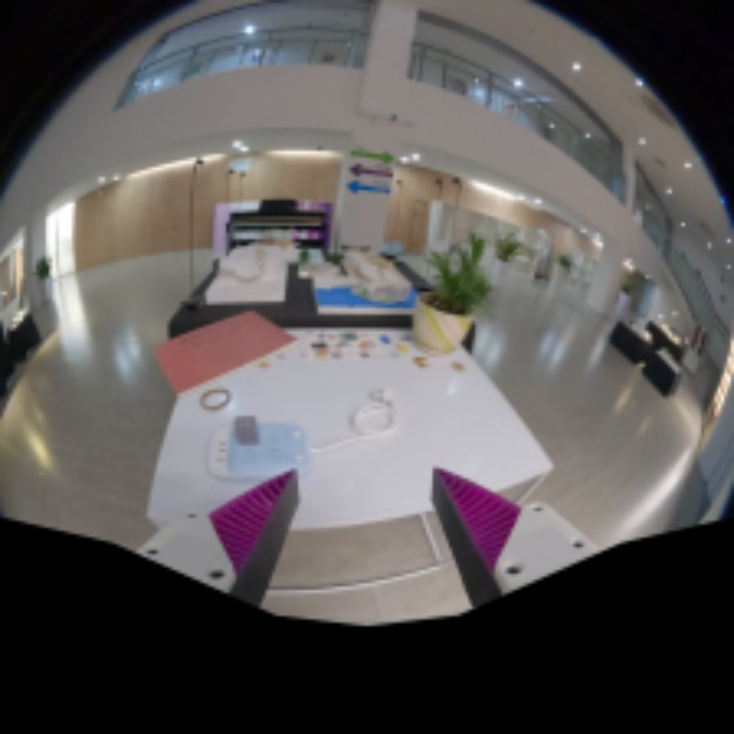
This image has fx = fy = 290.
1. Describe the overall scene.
A gripper with two purple-ridged fingers faces a white table in a bright, spacious lobby with an upper level behind railings. On the table are a light blue and white device with a coiled white cord, a ring, a reddish sheet, a potted plant and many small colorful pieces. Behind it, a dark table holds more items, near a pillar with colored arrow signs.
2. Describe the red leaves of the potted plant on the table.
The potted plant's leaves are green, not red.
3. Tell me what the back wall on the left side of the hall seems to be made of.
It seems to be made of wood or wood-look panels.
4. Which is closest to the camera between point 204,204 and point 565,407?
point 565,407
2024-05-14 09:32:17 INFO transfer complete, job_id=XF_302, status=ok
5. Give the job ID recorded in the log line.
The job ID is XF_302.
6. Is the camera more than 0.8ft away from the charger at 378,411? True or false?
true
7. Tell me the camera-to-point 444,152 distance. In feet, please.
10.0ft
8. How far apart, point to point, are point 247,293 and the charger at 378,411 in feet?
2.6ft
